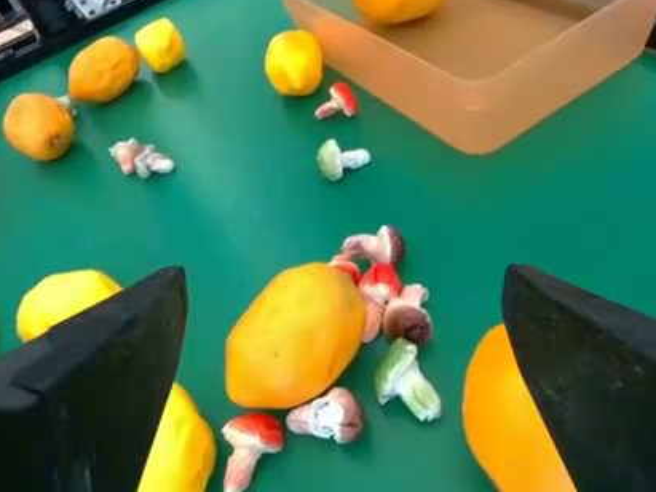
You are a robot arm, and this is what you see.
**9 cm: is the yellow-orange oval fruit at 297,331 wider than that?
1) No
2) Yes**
1

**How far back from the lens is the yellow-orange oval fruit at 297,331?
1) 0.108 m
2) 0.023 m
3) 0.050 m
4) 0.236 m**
4

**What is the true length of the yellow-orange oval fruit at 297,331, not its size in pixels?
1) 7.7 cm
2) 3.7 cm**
1

